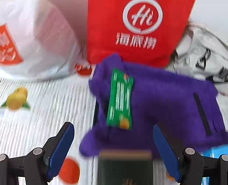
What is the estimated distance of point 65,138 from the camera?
9.3 centimetres

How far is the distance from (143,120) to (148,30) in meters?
0.20

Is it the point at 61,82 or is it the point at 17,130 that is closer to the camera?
the point at 17,130

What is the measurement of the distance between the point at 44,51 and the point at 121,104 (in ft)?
0.59

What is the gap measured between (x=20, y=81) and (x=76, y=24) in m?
0.21

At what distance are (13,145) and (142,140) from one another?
25.9 cm

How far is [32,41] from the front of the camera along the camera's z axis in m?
0.18

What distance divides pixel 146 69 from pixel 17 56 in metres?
0.29

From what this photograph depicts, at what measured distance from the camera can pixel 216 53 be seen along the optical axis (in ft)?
0.96

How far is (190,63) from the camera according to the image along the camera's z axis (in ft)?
1.09

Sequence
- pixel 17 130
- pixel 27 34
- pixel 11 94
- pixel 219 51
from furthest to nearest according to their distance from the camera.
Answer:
pixel 219 51 > pixel 11 94 > pixel 17 130 > pixel 27 34

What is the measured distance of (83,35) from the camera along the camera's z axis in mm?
332

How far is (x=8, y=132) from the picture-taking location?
206 mm

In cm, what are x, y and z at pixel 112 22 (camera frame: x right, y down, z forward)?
(-0.3, -14.7, 25.3)

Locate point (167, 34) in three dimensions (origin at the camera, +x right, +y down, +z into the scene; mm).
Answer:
(127, -136, 277)

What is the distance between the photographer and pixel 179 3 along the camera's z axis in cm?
21.1

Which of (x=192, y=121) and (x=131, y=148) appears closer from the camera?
(x=131, y=148)

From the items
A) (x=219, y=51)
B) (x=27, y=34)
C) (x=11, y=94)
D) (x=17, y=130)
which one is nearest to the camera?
(x=27, y=34)

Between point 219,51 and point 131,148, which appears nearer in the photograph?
point 131,148

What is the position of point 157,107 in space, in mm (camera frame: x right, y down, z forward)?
(101, 35, 299)

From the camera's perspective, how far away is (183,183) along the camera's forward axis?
0.161ft

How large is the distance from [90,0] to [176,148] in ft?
0.88

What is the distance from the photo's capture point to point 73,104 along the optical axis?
0.28 meters
